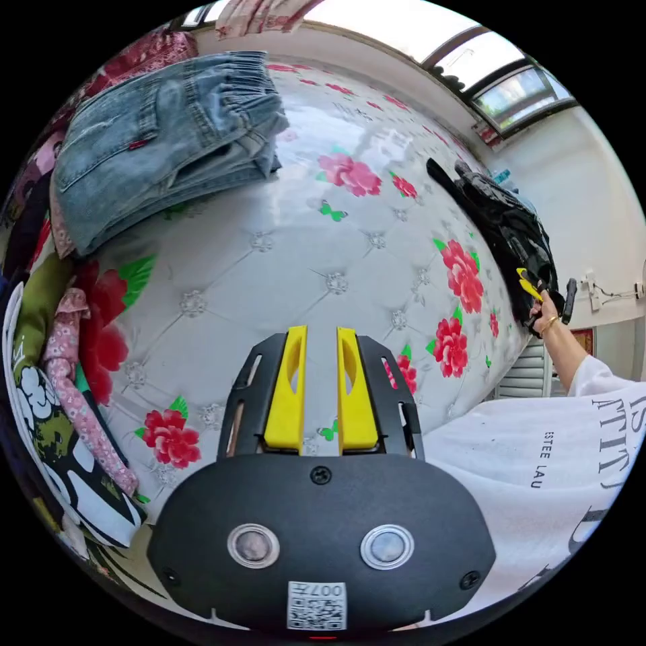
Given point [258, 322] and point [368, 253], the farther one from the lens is point [368, 253].
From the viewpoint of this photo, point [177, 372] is 18.8 centimeters away.
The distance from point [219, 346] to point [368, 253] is 27.3 centimeters.
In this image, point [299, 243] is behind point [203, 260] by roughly 5.3 centimeters.
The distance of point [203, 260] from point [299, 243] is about 13.9 centimeters.
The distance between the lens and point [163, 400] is 17.5 centimeters.
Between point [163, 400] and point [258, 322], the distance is 16.5 centimeters.
